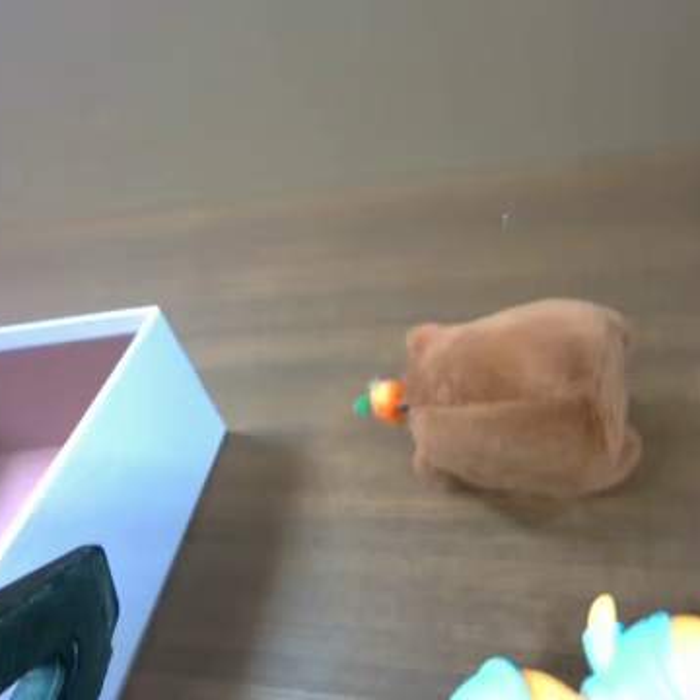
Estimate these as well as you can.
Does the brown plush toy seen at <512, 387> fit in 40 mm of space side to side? No.
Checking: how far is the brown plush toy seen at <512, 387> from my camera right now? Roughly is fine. 242 mm.
